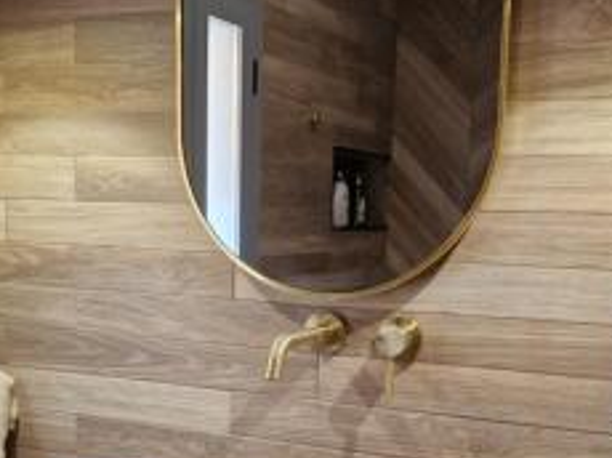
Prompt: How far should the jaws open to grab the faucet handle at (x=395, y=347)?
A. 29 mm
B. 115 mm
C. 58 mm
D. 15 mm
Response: C

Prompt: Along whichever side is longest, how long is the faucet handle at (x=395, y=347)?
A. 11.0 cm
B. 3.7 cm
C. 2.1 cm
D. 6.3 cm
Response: A

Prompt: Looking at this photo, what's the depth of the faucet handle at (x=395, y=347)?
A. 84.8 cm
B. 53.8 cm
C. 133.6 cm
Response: C

